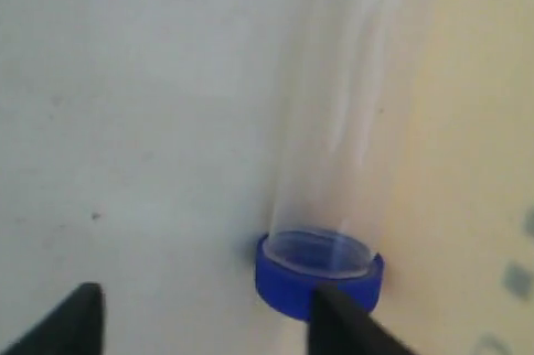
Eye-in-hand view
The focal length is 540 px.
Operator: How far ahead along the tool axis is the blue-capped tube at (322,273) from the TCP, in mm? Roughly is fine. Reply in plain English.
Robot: Approx. 26mm.
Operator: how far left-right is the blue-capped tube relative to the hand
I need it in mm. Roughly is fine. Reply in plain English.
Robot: 30mm to the right, approximately.
